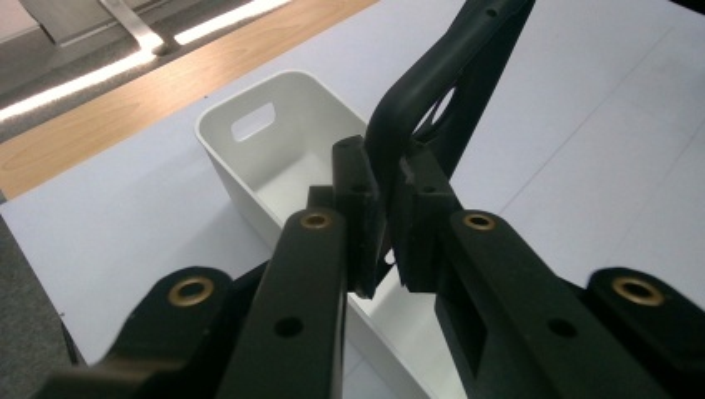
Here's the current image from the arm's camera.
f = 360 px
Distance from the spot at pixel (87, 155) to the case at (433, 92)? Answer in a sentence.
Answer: The Euclidean distance from the case at (433, 92) to the spot at pixel (87, 155) measures 39.8 cm.
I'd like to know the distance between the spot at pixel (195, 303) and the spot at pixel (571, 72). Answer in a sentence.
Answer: Going straight from the spot at pixel (195, 303) to the spot at pixel (571, 72) covers 50.3 cm.
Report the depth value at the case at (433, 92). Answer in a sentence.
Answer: From the lens, the case at (433, 92) is about 9.9 cm away.
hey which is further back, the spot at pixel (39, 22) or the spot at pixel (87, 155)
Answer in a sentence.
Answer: Comparing how far the spot at pixel (39, 22) and the spot at pixel (87, 155) are from the camera, the farther is the spot at pixel (39, 22).
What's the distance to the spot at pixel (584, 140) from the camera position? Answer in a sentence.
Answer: Seen from the camera, the spot at pixel (584, 140) lies at a depth of 37.8 cm.
